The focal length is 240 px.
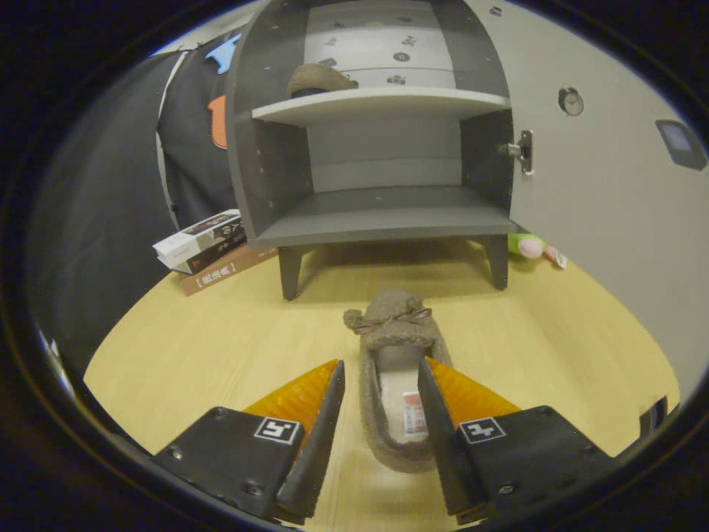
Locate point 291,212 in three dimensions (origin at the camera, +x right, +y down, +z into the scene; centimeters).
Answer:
(-10.3, -9.9, 37.3)

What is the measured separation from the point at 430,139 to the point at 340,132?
0.185 m

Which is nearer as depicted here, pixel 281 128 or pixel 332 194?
pixel 281 128

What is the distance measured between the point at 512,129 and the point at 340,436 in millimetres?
424

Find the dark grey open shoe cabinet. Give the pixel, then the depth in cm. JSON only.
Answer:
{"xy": [385, 222], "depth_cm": 27.6}

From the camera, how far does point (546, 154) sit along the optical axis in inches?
5.93

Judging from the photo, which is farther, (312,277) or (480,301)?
(312,277)

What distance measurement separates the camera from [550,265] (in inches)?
12.92

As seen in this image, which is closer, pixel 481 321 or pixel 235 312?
pixel 481 321

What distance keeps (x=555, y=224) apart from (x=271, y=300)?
380 mm

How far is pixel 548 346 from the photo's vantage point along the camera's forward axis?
0.199 meters

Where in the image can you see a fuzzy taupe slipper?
(395, 347)

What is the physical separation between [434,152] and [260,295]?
0.458m

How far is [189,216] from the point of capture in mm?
803

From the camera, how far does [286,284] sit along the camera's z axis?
13.32 inches

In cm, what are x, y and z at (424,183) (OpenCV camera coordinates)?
(14.4, -20.2, 47.2)

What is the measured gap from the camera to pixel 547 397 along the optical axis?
0.145 meters

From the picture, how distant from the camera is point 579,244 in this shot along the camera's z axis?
0.432 feet

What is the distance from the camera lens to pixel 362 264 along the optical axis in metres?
0.409

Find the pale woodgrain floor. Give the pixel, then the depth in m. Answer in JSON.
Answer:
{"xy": [208, 354], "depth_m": 0.266}
